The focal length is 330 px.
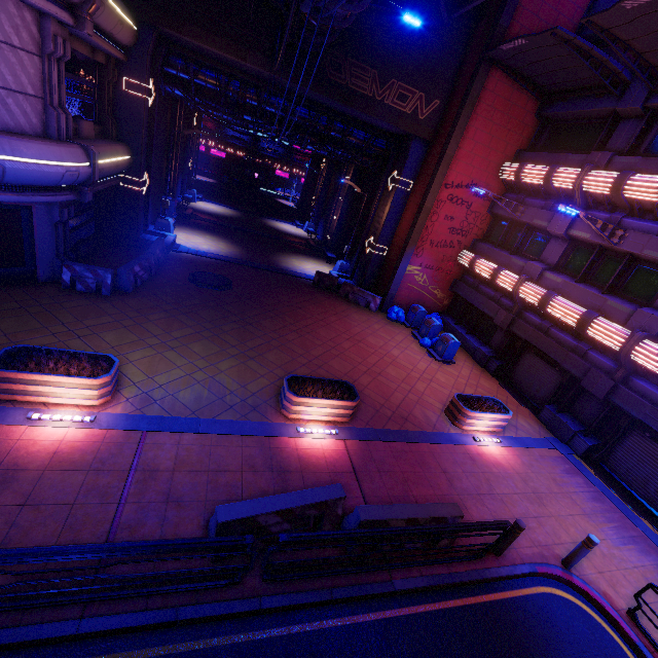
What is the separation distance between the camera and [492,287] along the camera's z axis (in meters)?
17.3

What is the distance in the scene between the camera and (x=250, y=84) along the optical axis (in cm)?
1775

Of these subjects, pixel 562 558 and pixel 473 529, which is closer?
pixel 473 529

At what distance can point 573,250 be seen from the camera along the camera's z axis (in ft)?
46.5

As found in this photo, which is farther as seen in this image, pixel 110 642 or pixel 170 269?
pixel 170 269

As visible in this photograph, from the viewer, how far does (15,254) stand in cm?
1069

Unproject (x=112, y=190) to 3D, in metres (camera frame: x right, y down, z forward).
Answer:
(-10.01, -6.39, 15.21)

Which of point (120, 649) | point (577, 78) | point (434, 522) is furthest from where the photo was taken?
point (577, 78)

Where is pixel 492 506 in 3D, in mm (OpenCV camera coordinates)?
(4342, 4696, 8711)

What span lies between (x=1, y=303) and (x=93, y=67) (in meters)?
9.77

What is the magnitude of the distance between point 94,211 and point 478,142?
1852cm

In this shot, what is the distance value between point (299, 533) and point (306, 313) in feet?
38.2

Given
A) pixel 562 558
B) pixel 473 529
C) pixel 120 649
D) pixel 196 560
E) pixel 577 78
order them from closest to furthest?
1. pixel 120 649
2. pixel 196 560
3. pixel 473 529
4. pixel 562 558
5. pixel 577 78

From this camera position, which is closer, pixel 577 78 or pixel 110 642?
pixel 110 642

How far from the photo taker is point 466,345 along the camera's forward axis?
715 inches

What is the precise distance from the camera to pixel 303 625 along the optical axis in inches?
213

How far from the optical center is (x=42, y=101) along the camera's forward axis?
31.1 ft

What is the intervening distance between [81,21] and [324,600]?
15.3 meters

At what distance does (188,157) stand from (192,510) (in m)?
32.1

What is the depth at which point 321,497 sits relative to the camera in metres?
6.37

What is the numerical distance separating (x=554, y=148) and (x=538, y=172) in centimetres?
220

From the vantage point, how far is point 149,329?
11008 millimetres

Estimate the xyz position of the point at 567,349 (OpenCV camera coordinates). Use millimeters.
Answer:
(9603, 809, 13273)
